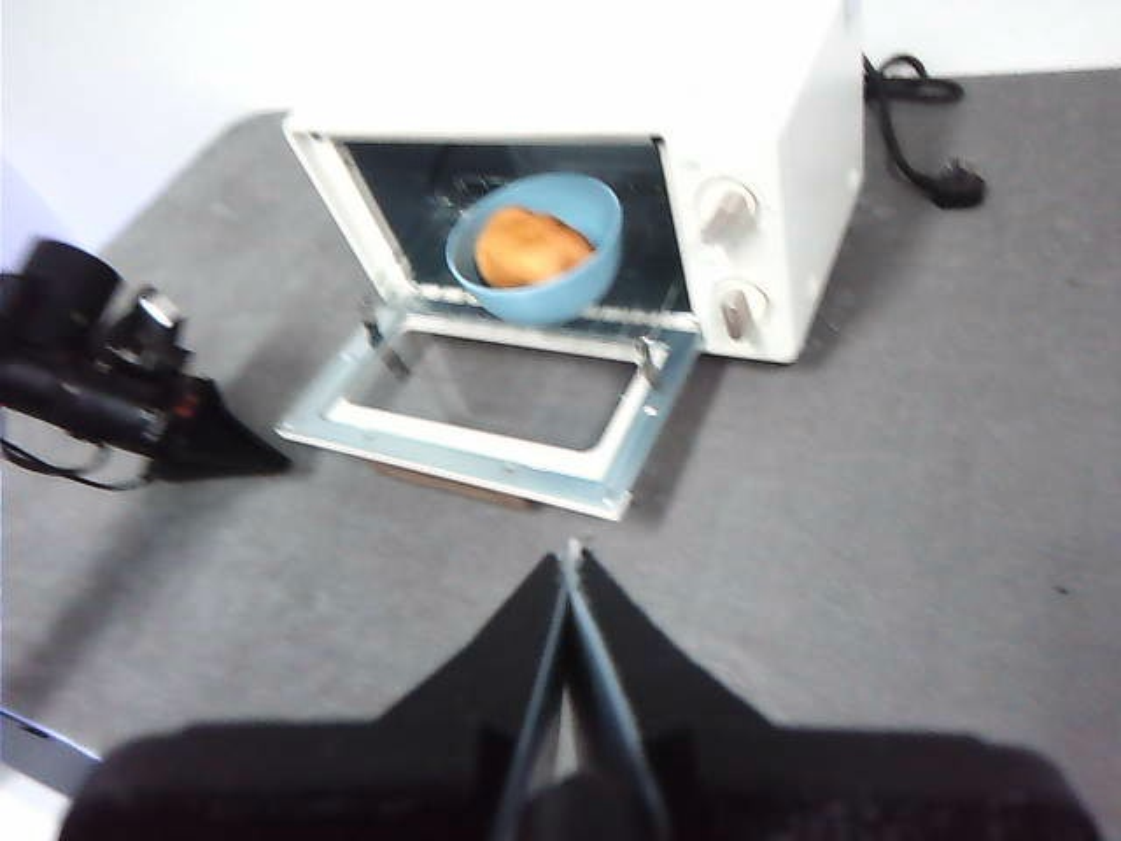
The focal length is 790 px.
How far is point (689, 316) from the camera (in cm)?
55.4
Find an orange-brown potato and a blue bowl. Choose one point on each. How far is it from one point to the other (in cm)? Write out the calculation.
Orange-brown potato: at (522, 246), depth ≈ 51.2 cm
Blue bowl: at (573, 197), depth ≈ 53.7 cm
Difference across the image ≈ 5.1 cm
Depth difference = 53.7 - 51.2 = 2.5 cm
Distance = √(difference across the image² + depth difference²) = √(5.1² + 2.5²) = 5.7 cm
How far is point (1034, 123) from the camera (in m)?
0.679
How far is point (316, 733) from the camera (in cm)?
5.7
